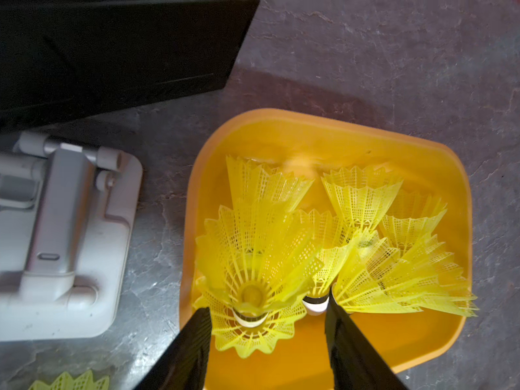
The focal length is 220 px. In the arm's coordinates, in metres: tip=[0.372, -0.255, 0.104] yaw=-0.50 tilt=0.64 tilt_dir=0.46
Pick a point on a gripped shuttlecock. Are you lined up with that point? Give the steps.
Gripped shuttlecock: at (240, 337)
Where the gripper would land if lowered straight down: (224, 264)
Gap right in the picture ≈ -0.007 m, ignoring height (the point only appears right of the landing spot because of the viewpoint)
Gap up in the picture ≈ -0.017 m
Picture right, in the arm's axes = (cos(yaw), sin(yaw)) = (cos(-0.50), sin(-0.50)) = (0.878, -0.479)
Picture up, in the arm's axes = (-sin(yaw), cos(yaw)) = (0.479, 0.878)
Move = gap right × picture right + gap up × picture up = -0.007 × (0.878, -0.479) + (-0.017) × (0.479, 0.878) = (-0.014, -0.012) m
New position = tip + move = (0.372, -0.255) + (-0.014, -0.012) = (0.358, -0.267) m
Distance to move = √((-0.014)² + (-0.012)²) = 0.018 m
Lined up (within 0.02 m)? 0.018 < 0.02, so yes
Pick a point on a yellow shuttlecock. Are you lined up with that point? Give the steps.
Yellow shuttlecock: at (361, 191)
Where the gripper would land if lowered straight down: (224, 264)
Gap right in the picture ≈ 0.093 m
Gap up in the picture ≈ 0.055 m
Picture right, in the arm's axes = (cos(yaw), sin(yaw)) = (cos(-0.50), sin(-0.50)) = (0.878, -0.479)
Picture up, in the arm's axes = (-sin(yaw), cos(yaw)) = (0.479, 0.878)
Move = gap right × picture right + gap up × picture up = 0.093 × (0.878, -0.479) + 0.055 × (0.479, 0.878) = (0.108, 0.004) m
New position = tip + move = (0.372, -0.255) + (0.108, 0.004) = (0.480, -0.251) m
Distance to move = √(0.108² + 0.004²) = 0.108 m
Lined up (within 0.02 m)? 0.108 ≥ 0.02, so no
